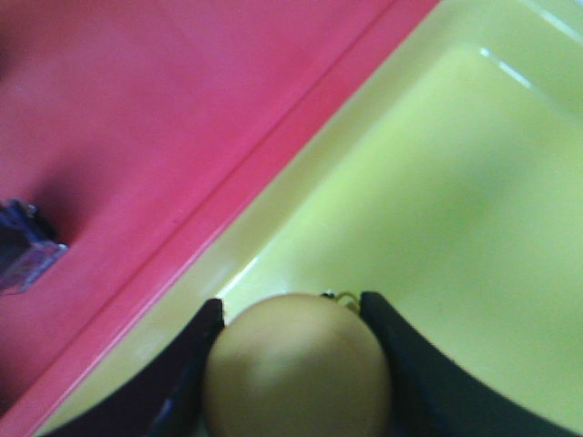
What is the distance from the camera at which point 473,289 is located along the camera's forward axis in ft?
0.601

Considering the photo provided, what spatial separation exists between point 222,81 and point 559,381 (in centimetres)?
18.9

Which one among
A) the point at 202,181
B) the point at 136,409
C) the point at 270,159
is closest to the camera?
the point at 136,409

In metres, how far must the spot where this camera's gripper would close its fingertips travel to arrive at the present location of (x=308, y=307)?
0.028

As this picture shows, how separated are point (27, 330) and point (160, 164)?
9.5 centimetres

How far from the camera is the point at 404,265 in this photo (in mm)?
189

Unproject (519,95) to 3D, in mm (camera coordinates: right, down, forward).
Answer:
(96, -49, 193)

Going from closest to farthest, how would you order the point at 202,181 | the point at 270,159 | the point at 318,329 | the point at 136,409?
the point at 136,409
the point at 318,329
the point at 270,159
the point at 202,181

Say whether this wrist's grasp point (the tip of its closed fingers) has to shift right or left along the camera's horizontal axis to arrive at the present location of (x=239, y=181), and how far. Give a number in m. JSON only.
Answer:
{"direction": "left", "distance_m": 0.022}

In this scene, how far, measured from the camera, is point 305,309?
0.091m

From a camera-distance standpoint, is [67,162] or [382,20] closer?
[382,20]

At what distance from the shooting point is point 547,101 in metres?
0.191

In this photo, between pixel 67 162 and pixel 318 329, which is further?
pixel 67 162

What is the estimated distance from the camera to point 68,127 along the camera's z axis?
214 mm

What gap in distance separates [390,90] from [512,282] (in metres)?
0.095

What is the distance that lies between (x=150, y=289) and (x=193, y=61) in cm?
10.8

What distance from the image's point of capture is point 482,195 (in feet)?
0.617

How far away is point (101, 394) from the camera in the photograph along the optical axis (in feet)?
0.631

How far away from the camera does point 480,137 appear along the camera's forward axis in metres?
0.192

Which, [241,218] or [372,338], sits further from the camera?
[241,218]

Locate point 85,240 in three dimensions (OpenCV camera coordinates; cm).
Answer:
(-9.6, 1.5, 20.6)

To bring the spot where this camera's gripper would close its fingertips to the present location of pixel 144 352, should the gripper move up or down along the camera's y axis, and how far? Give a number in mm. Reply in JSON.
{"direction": "down", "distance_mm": 30}

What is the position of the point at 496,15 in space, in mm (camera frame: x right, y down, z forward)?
(86, -83, 192)

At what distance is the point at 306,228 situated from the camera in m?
0.196

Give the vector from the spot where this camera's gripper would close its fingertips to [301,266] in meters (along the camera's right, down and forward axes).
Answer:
(0.002, -0.007, 0.077)

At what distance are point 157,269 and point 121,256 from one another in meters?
0.037

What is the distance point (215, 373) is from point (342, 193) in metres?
0.123
